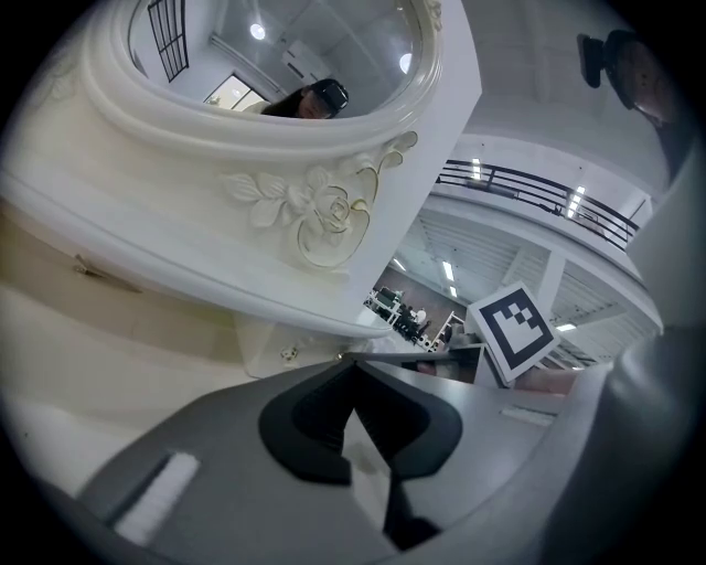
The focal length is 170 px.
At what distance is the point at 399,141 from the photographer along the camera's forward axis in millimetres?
244

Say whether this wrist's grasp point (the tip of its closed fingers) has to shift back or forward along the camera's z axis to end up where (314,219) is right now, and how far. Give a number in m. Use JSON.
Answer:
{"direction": "forward", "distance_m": 0.096}

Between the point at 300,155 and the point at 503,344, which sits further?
the point at 300,155

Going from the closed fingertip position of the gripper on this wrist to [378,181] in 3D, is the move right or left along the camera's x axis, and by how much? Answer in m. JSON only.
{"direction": "right", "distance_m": 0.043}

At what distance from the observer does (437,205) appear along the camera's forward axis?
2.346 meters

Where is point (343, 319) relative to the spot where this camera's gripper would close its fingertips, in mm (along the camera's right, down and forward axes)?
(-17, -18, 39)

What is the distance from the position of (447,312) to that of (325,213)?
5.216 m

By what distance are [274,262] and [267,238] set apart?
0.107 feet

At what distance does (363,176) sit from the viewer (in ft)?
0.763

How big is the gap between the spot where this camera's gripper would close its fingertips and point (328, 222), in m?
0.173

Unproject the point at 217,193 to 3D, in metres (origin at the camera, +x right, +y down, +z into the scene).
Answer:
(-0.142, -0.091, 0.134)

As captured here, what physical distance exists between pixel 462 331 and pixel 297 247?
0.740ft

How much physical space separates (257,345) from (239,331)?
44 millimetres

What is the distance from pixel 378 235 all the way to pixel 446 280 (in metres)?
4.909

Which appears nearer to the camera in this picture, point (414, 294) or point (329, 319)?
point (329, 319)

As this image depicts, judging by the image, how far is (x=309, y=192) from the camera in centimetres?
19.8

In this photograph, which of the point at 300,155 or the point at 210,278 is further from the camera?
the point at 300,155

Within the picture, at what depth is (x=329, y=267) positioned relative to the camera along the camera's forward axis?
26.9 centimetres

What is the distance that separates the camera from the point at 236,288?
81mm

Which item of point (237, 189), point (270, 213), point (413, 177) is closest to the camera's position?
point (237, 189)

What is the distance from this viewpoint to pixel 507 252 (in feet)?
7.427

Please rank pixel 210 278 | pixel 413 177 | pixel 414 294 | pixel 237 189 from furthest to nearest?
pixel 414 294, pixel 413 177, pixel 237 189, pixel 210 278

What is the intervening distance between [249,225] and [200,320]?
0.121 meters

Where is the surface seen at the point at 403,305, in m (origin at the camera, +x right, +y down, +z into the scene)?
(1.558, 0.760, 5.031)

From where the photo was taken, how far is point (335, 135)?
0.167 m

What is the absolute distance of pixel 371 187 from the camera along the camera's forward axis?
0.253m

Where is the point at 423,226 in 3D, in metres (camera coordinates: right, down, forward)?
(1.547, -1.199, 3.434)
